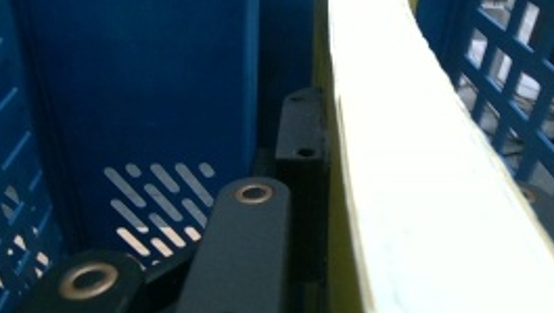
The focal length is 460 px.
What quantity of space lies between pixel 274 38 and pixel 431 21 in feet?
0.211

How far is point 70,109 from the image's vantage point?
0.195 m

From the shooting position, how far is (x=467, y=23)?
163mm

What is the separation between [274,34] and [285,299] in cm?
14.0

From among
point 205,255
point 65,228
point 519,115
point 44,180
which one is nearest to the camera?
point 205,255

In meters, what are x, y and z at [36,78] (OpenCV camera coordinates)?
(-0.091, -0.030, 0.182)

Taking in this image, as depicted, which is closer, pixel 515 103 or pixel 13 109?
pixel 515 103

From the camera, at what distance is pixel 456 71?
17.4 centimetres

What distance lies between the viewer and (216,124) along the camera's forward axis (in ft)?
0.664

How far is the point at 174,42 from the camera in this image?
0.180 meters

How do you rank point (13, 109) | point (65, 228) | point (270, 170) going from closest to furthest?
1. point (270, 170)
2. point (13, 109)
3. point (65, 228)

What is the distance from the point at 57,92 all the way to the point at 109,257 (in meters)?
0.141

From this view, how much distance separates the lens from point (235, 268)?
0.065 m

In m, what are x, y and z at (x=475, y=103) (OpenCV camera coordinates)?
(0.073, -0.020, 0.160)

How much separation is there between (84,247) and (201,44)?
12.1cm

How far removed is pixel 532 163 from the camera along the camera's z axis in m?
0.124

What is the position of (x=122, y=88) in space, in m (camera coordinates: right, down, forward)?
(-0.062, -0.028, 0.191)

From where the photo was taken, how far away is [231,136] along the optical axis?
0.677 ft

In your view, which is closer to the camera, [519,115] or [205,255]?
[205,255]

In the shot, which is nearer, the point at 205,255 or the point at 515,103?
the point at 205,255

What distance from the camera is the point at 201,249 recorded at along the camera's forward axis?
0.226 ft

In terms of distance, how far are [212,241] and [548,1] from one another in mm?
111
